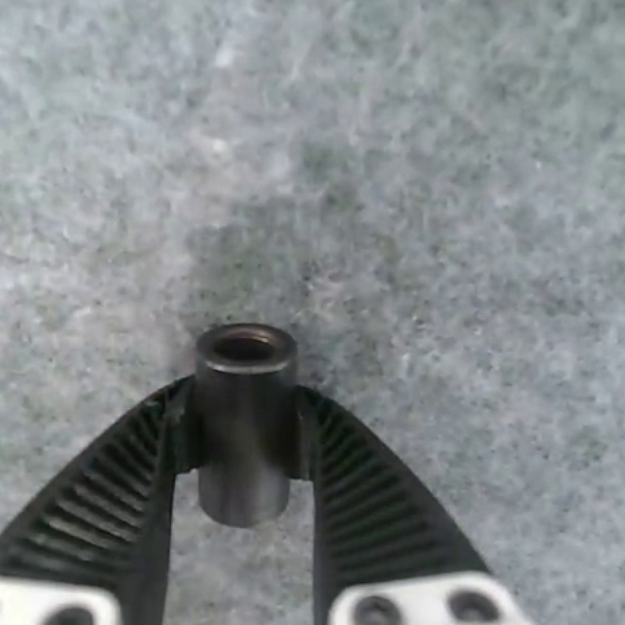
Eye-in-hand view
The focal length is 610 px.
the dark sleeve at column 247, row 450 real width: 0.7 in
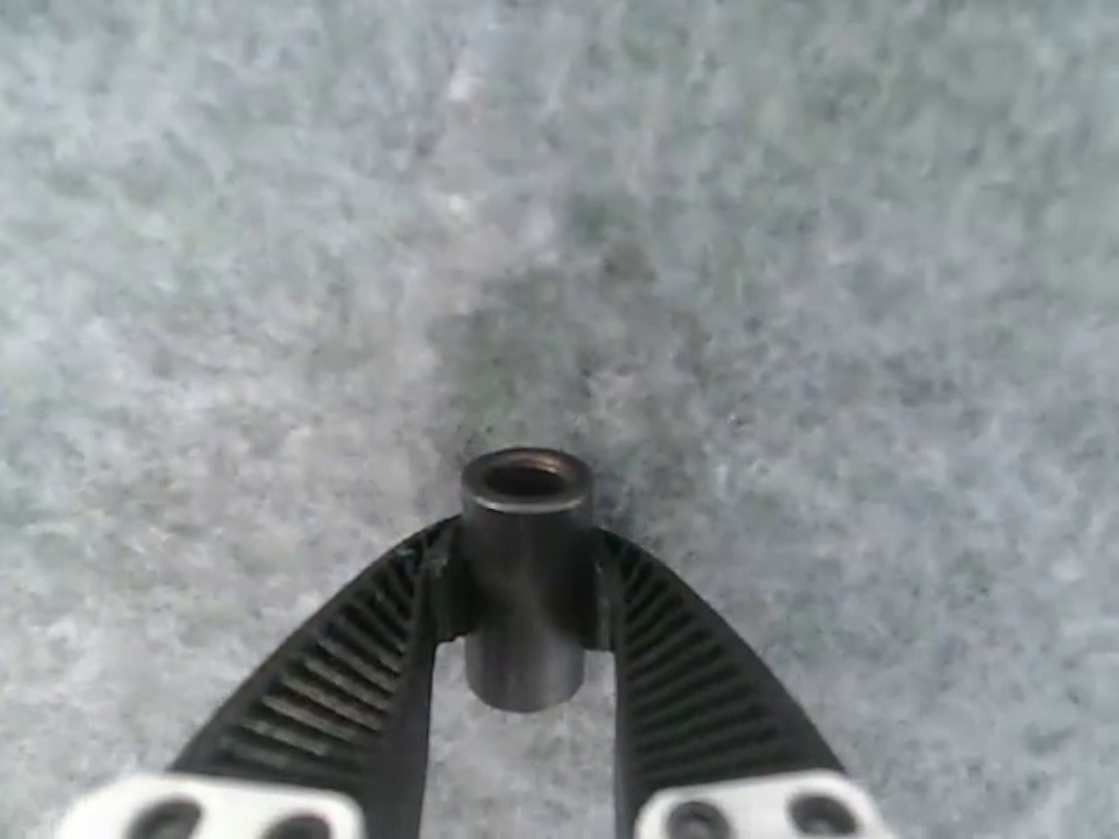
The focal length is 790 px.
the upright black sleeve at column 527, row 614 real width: 0.7 in
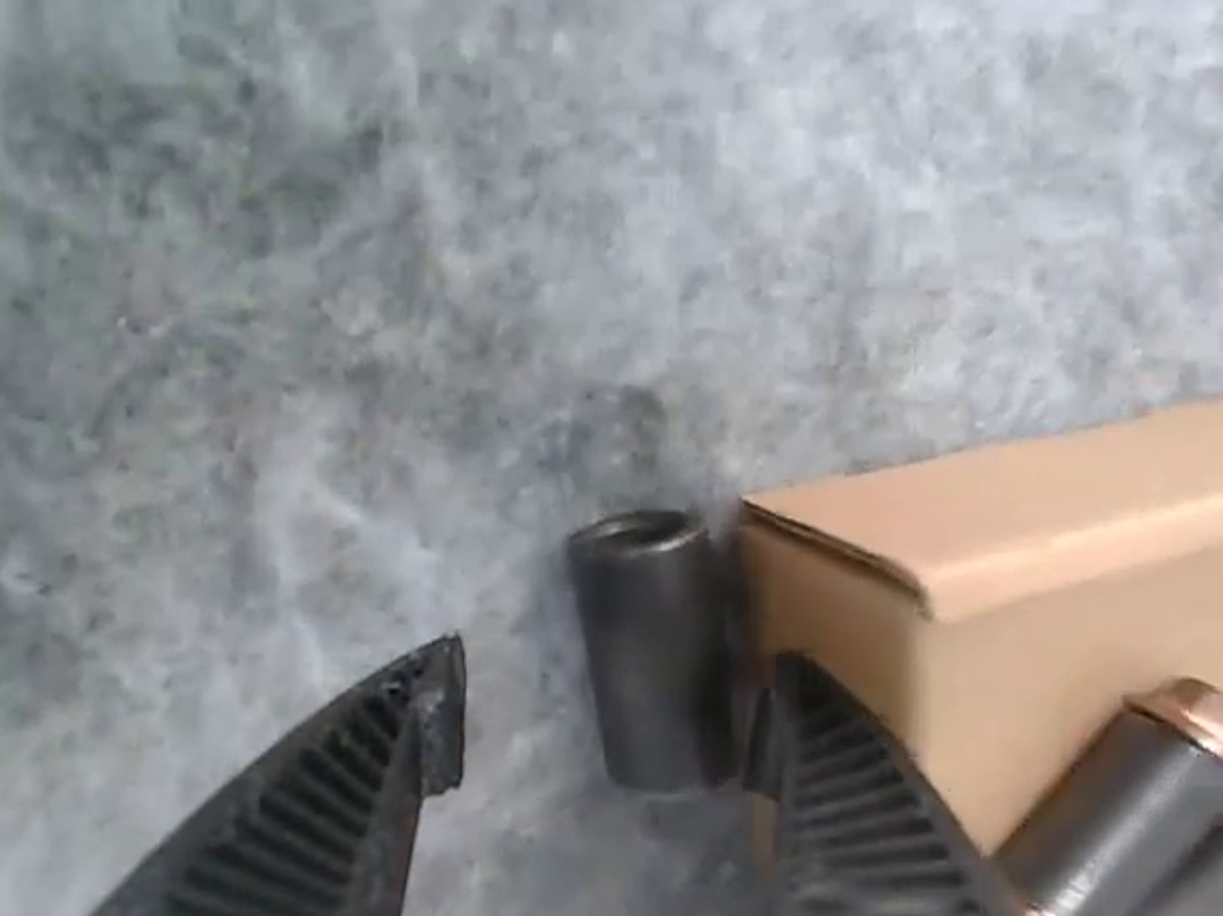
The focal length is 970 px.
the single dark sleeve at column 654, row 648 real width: 0.7 in
